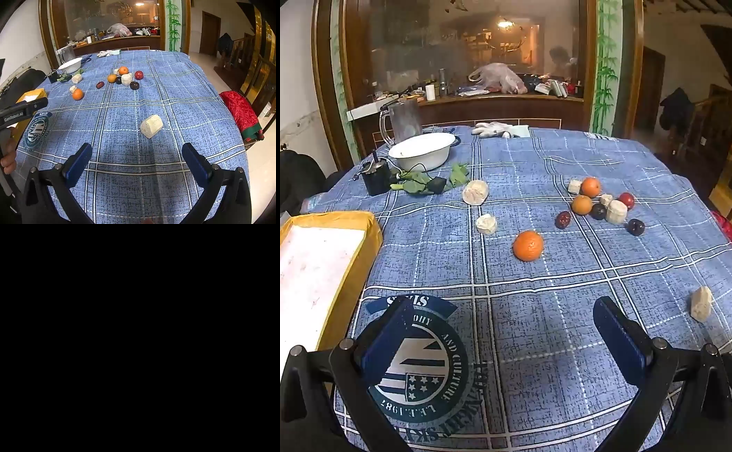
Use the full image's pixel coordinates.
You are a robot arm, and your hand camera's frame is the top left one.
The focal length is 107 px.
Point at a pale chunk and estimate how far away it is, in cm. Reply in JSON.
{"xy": [152, 126], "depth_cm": 17.7}
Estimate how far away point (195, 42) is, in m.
2.971
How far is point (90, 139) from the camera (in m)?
0.194
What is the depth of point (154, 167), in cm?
14.9
